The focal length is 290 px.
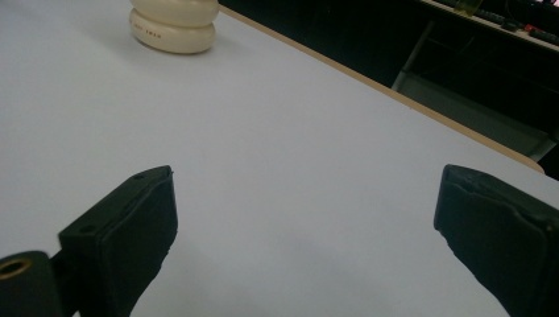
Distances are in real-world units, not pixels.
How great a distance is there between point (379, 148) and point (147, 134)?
0.735 feet

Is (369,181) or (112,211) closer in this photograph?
(112,211)

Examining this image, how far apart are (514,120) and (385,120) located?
1.510 meters

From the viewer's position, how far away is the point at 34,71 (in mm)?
246

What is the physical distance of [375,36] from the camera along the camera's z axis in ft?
5.197

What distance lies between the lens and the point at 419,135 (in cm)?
35.5

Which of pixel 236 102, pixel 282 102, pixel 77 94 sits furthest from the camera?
pixel 282 102

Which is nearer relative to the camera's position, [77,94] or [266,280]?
[266,280]

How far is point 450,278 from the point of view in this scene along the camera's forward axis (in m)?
0.194

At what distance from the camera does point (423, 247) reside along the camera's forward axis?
21.0cm

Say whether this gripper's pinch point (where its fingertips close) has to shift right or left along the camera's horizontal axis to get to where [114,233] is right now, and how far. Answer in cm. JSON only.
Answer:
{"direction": "left", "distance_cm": 4.3}

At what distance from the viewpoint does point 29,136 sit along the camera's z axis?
7.50 inches

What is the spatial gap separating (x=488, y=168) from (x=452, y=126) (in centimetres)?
14.2

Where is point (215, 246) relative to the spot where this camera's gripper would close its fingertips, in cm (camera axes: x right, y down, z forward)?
(-4.6, 4.5, 5.4)

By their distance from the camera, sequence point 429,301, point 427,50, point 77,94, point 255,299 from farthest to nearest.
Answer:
1. point 427,50
2. point 77,94
3. point 429,301
4. point 255,299

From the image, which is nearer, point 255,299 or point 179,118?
point 255,299

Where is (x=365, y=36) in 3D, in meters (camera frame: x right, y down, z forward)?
(0.490, -0.687, 1.611)

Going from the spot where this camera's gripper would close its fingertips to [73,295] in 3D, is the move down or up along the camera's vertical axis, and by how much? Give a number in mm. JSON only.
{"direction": "down", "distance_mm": 20}

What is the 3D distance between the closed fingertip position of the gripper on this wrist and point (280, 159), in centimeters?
13.4

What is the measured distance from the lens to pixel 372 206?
0.230 meters

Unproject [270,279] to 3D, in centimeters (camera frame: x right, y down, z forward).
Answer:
(-0.5, 6.8, 16.0)

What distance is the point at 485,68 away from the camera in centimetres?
142.1

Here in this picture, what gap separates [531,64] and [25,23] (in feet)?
5.928

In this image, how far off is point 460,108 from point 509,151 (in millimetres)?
1294

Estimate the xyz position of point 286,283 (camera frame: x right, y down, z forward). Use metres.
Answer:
(0.004, 0.070, 0.161)

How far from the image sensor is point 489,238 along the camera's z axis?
0.234ft

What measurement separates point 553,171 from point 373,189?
1.801 m
